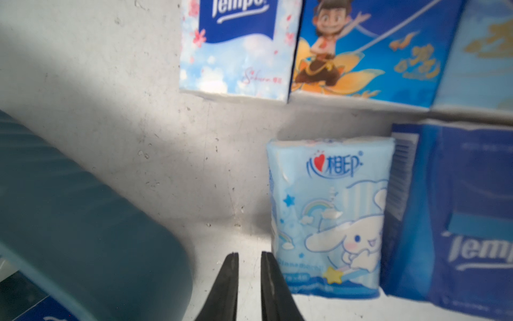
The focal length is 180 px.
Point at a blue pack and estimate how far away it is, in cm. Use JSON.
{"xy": [447, 260], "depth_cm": 7.2}
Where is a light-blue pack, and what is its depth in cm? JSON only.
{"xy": [328, 177], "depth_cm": 7.4}
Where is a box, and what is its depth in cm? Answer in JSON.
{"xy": [373, 47], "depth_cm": 6.5}
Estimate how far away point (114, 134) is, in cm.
12.4
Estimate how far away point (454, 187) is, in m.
0.07
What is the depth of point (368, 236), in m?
0.08
